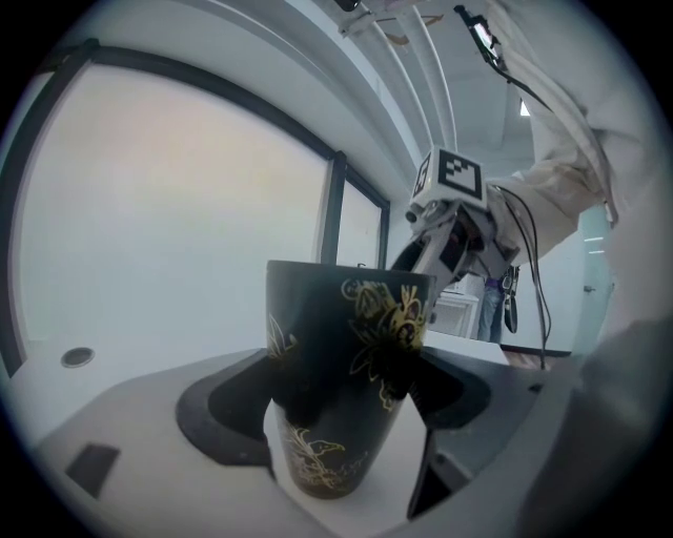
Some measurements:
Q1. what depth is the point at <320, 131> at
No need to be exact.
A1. approx. 82cm

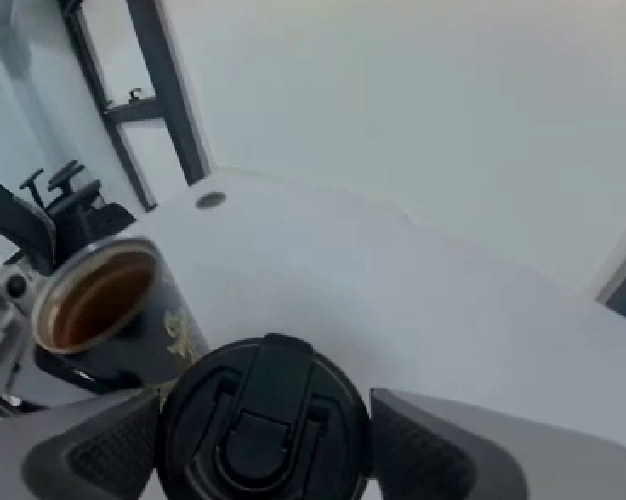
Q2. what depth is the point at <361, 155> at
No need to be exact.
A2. approx. 76cm

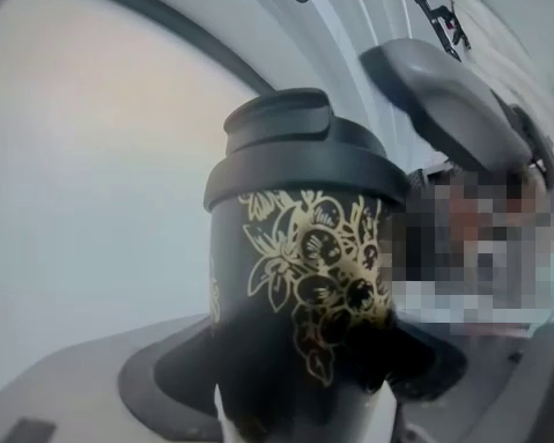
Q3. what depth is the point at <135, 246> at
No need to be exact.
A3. approx. 56cm

